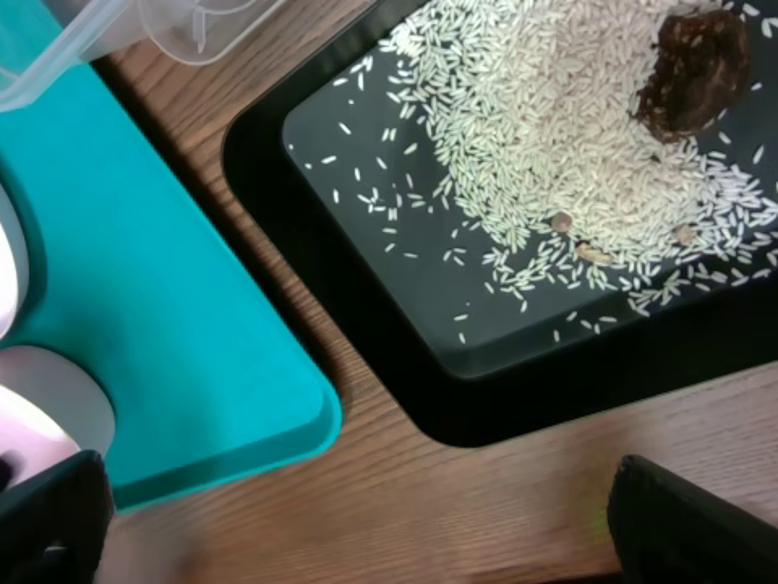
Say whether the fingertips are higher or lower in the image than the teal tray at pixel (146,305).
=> lower
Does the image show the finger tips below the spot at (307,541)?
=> no
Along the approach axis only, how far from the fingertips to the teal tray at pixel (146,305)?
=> roughly 20.8 centimetres
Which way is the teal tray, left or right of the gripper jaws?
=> left
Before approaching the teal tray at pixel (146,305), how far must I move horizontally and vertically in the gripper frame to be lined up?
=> left by 12.7 centimetres, then down by 6.8 centimetres
